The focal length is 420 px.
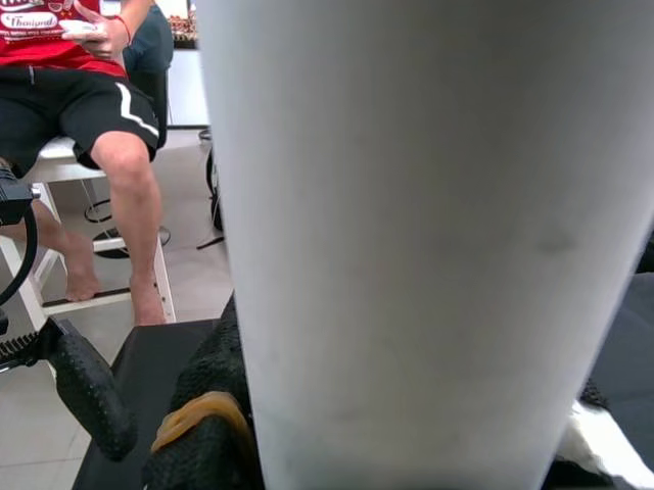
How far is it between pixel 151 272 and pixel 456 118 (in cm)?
112.9

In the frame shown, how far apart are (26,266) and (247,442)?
0.806 feet

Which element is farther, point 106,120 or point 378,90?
point 106,120

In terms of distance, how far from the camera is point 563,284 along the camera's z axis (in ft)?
0.166

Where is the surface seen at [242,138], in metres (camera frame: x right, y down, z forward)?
(-0.011, -0.012, 0.051)

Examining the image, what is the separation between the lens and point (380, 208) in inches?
1.88

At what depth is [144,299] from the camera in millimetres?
1055

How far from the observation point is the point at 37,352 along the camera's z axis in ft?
0.774

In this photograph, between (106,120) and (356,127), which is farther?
(106,120)

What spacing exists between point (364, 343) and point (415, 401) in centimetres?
1.1

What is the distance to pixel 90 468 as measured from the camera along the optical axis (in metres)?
0.214

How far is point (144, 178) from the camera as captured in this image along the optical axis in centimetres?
94.2

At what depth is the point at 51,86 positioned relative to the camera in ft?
3.184

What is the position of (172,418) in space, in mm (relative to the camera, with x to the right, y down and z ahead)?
(-25, 29, 65)

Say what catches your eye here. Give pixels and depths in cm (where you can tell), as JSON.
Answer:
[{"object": "white stool", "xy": [62, 164], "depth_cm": 97.4}, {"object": "wide white table leg", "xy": [429, 234], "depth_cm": 4.8}, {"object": "person", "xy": [96, 113], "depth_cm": 95.9}, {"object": "pale floor", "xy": [122, 338]}]

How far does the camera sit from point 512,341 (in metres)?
0.052

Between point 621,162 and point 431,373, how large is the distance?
3.4cm
